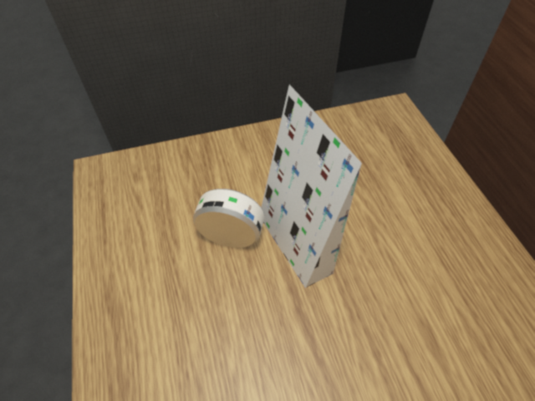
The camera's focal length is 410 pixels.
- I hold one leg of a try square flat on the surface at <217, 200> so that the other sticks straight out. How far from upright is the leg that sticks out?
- About 12°.
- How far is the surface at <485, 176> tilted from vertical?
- About 0°.
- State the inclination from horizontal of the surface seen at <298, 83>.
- About 90°.
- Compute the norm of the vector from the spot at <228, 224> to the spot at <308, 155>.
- About 135 mm.
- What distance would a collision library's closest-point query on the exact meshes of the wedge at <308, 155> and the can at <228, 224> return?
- About 14 mm.
